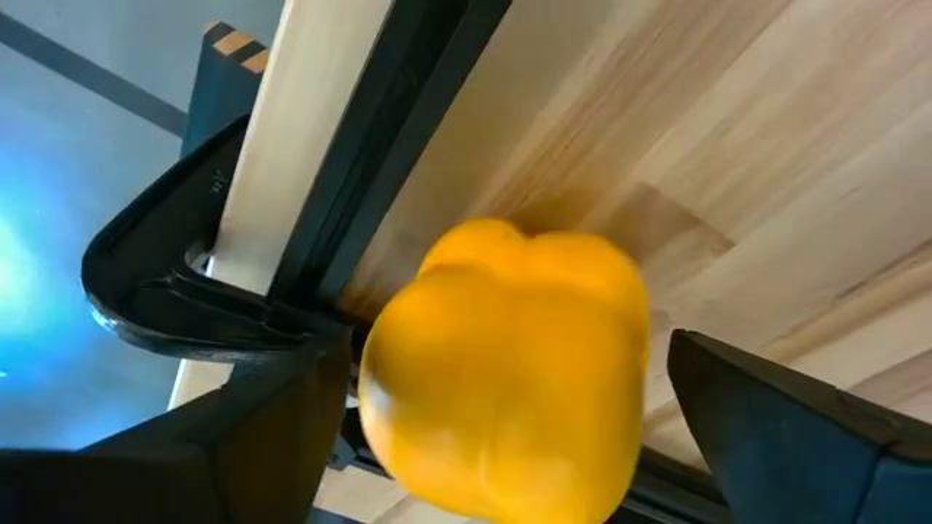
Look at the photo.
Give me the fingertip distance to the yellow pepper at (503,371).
That's about 0.5 in.
